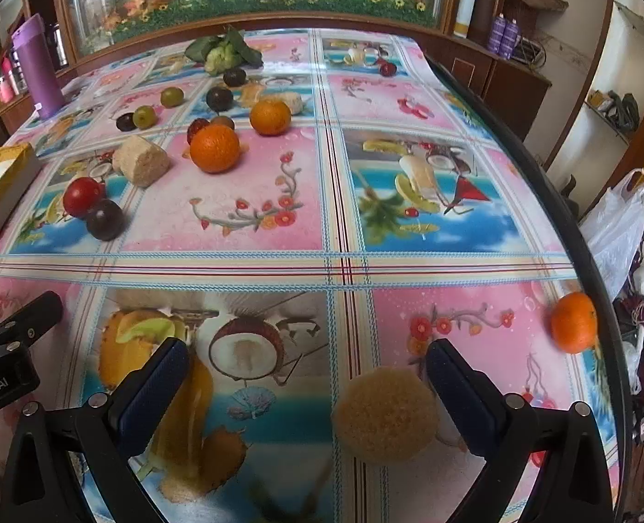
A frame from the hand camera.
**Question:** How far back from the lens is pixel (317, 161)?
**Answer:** 190 millimetres

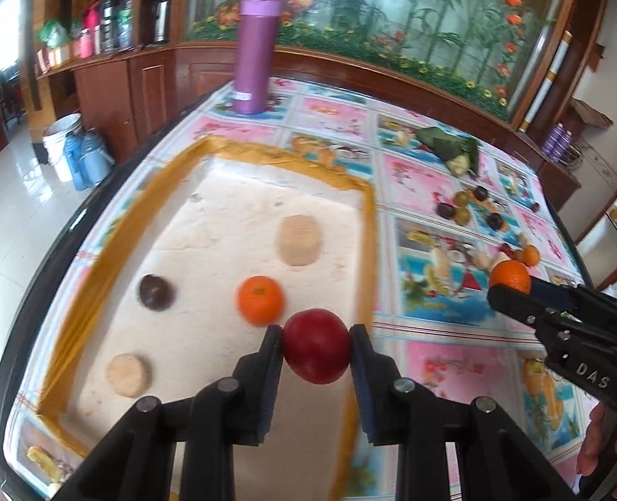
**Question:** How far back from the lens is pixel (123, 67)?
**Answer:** 853 millimetres

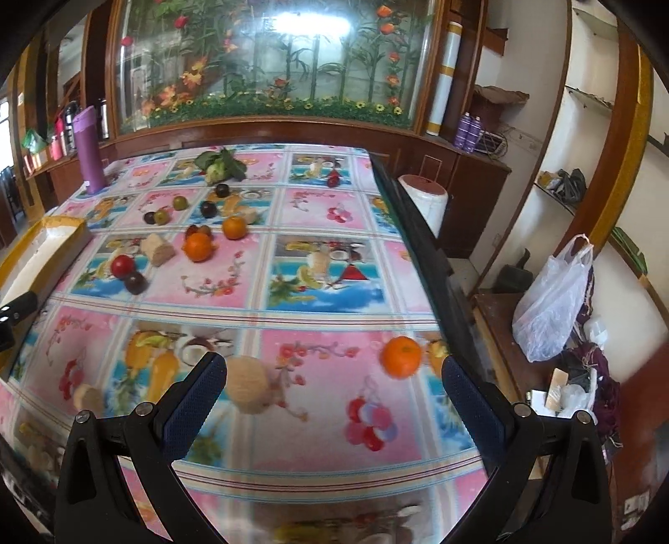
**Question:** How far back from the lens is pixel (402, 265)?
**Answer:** 315 millimetres

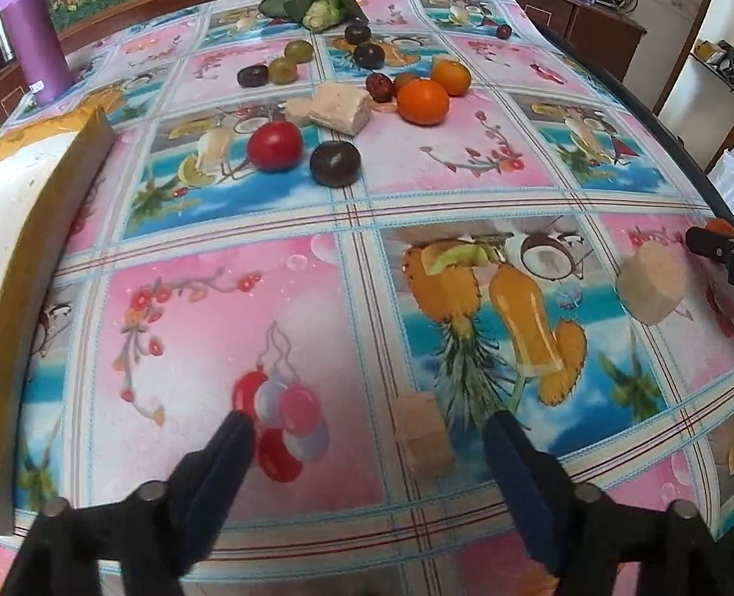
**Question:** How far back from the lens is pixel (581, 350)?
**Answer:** 152 millimetres

